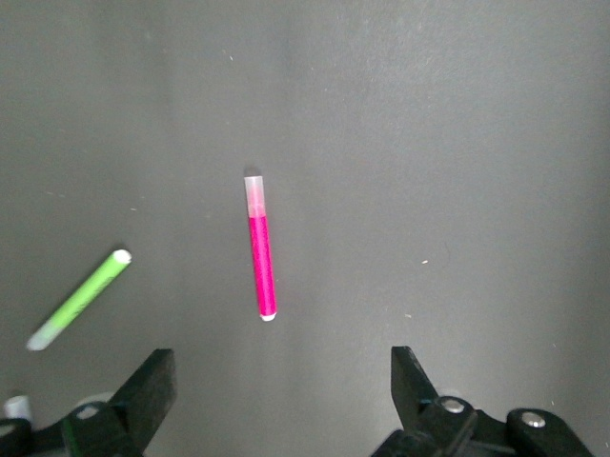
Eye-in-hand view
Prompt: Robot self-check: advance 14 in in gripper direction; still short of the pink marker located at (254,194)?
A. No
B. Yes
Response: A

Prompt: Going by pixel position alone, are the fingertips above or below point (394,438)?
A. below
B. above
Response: B

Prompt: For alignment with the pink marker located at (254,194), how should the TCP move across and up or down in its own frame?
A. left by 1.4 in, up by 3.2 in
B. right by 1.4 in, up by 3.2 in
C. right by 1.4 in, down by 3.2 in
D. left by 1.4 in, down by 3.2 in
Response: A

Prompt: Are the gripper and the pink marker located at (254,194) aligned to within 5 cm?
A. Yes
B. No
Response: B

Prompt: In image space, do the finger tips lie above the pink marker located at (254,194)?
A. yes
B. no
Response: B

